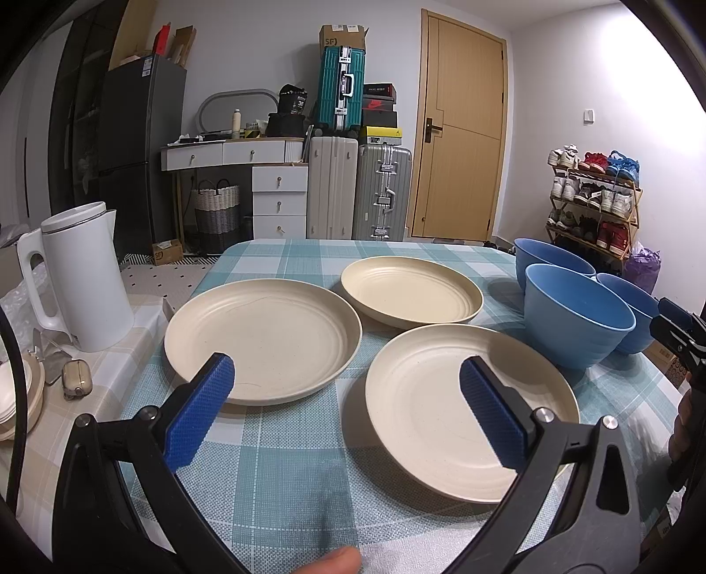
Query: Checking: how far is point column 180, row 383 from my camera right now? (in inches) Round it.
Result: 9in, roughly.
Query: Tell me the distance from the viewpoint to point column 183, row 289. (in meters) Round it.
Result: Its depth is about 1.47m.
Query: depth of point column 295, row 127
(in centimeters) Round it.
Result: I'd say 175cm.
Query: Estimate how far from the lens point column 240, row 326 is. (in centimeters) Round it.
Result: Its depth is about 32cm.
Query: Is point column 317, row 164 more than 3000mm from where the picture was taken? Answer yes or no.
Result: no
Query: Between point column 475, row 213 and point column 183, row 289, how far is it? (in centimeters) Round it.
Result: It's about 293cm.
